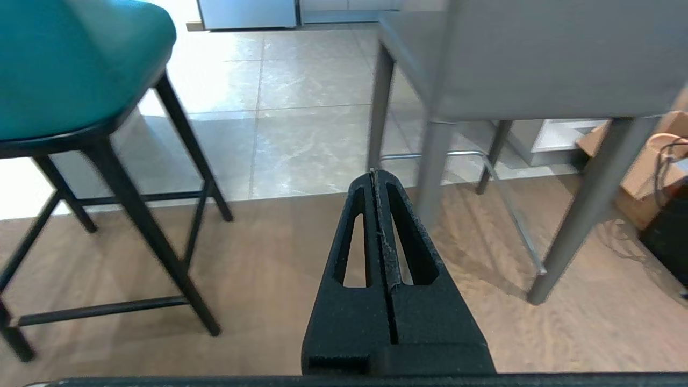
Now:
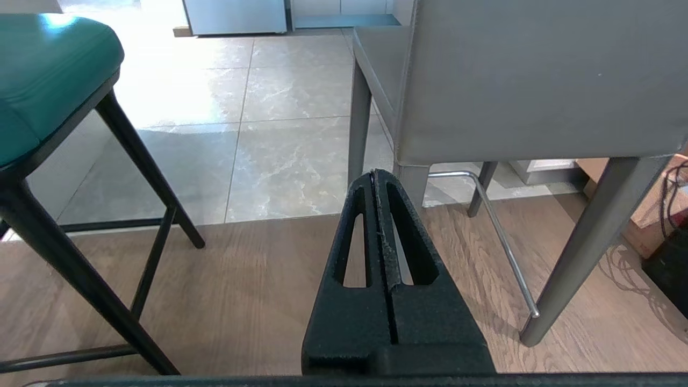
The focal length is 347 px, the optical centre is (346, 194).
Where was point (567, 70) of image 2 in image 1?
[574, 37]
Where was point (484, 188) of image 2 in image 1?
[492, 165]
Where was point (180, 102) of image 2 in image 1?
[198, 91]
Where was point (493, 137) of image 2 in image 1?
[511, 96]
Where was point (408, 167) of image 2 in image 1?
[439, 124]
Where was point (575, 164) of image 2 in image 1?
[576, 145]
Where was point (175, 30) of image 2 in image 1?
[188, 24]
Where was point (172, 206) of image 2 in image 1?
[208, 179]
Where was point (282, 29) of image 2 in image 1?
[292, 24]
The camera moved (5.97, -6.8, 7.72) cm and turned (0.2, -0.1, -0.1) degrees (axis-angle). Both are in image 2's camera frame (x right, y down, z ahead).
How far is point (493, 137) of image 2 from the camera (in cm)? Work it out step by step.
In image 1: (511, 96)
Lens distortion: small
Without the rotation = (511, 96) rotated by (-0.2, 0.1, 0.1) degrees = (512, 98)
Shift in y = 98 - 137 = -39 px
Pixels from centre = 98 - 194 = -96 px
Depth = (focal length × move down - pixels from centre × move ahead) / shift = (347 × (-6.8) - (-96) × 7.72) / (-39) = (-2359.6 - (-741.12)) / (-39) = -1618.48 / (-39) = 41.5 cm
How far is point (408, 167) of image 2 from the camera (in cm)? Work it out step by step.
In image 1: (439, 124)
Lens distortion: small
Without the rotation = (439, 124) rotated by (-0.2, 0.1, 0.1) degrees = (440, 125)
Shift in y = 125 - 167 = -42 px
Pixels from centre = 125 - 194 = -69 px
Depth = (focal length × move down - pixels from centre × move ahead) / shift = (347 × (-6.8) - (-69) × 7.72) / (-42) = (-2359.6 - (-532.68)) / (-42) = -1826.92 / (-42) = 43.5 cm
